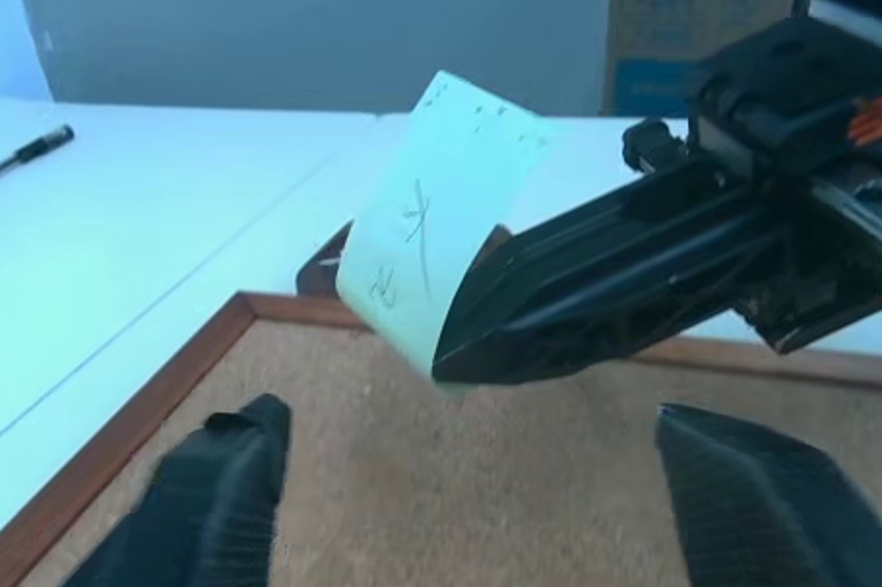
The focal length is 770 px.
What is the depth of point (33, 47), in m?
0.77
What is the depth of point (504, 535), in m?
0.21
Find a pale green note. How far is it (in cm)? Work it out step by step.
Position in the image: (468, 155)
Endpoints: (376, 328), (496, 98)
Size in the image = √((496 - 376)² + (328 - 98)²) = 259 px
Physical size ≈ 5.6 cm
Depth = focal length · physical size / size in the image = 770 · 5.6 / 259 = 16.6 cm
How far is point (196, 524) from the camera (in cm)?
7.2
